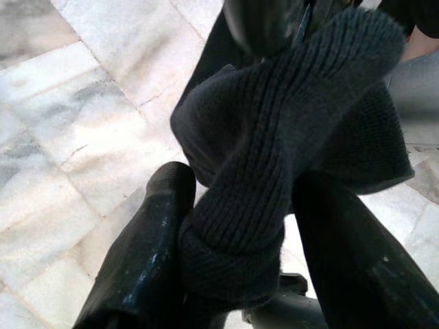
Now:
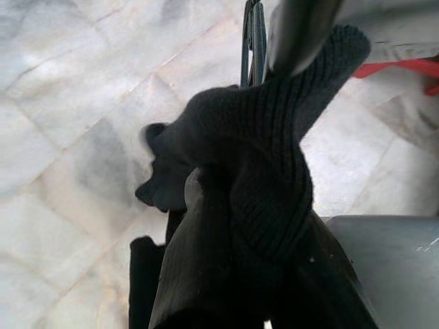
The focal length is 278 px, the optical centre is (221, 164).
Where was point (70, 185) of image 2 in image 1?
[105, 251]
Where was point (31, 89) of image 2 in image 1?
[81, 163]
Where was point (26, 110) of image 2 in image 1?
[75, 181]
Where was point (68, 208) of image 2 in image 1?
hidden
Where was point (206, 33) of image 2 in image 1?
hidden
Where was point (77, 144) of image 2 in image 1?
[115, 212]
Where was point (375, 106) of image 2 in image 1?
hidden
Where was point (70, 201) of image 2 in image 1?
hidden
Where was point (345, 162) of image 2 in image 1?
hidden
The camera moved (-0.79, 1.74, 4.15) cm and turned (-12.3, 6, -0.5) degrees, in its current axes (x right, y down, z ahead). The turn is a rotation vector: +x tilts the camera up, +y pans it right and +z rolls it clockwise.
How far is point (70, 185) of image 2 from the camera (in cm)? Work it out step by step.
Same point in image 1: (105, 251)
Lens distortion: small
With the camera's turn undone = (105, 251) rotated by (12.3, -6, 0.5) degrees = (75, 190)
Parallax in x = 75 - 70 = 5 px, too small to triangulate
Depth: about 67.3 cm
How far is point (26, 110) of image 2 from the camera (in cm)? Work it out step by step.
Same point in image 1: (75, 181)
Lens distortion: small
With the camera's turn undone = (75, 181) rotated by (12.3, -6, 0.5) degrees = (34, 119)
Parallax in y = 119 - 110 = 9 px, too small to triangulate
Depth: about 66.3 cm
